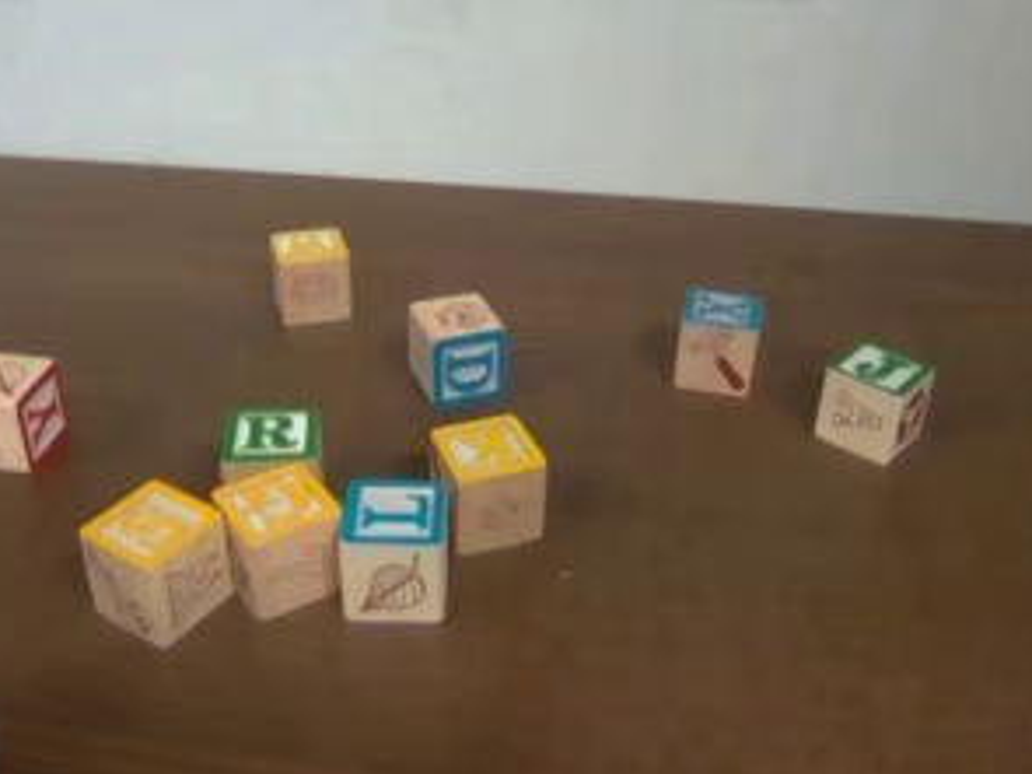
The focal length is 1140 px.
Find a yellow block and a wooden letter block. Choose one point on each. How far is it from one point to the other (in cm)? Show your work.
Yellow block: pixel (155, 523), depth: about 33.0 cm
Wooden letter block: pixel (872, 418), depth: about 41.2 cm
Gap in the image plane: about 23.6 cm
Depth gap = 41.2 - 33.0 = 8.2 cm
Distance = sqrt(gap in the image plane^2 + depth gap^2) = sqrt(23.6^2 + 8.2^2) = 25.0 cm
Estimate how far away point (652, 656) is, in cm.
33.3
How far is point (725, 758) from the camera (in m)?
0.301
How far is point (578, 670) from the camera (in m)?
0.327
